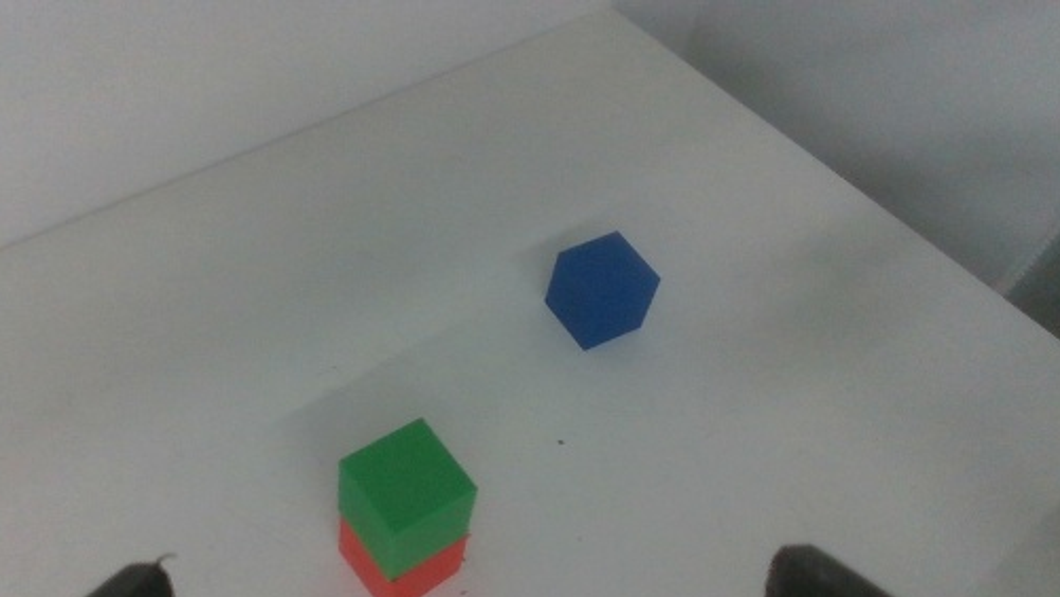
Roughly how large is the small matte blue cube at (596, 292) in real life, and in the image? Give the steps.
Actual size ≈ 6.8 cm
Opposite edges: (560, 322), (640, 258)
Size in the image = sqrt((640 - 560)^2 + (322 - 258)^2) = 102 px
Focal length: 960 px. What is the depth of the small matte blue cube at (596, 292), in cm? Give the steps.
Depth = focal length * actual size / size in the image = 960 * 6.8 / 102 = 64.0 cm
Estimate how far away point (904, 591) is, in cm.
57.5
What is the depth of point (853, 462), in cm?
62.7
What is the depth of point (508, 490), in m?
0.595
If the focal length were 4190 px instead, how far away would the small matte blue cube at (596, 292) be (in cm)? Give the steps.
Depth = focal length * actual size / size in the image = 4190 * 6.8 / 102 = 279.3 cm
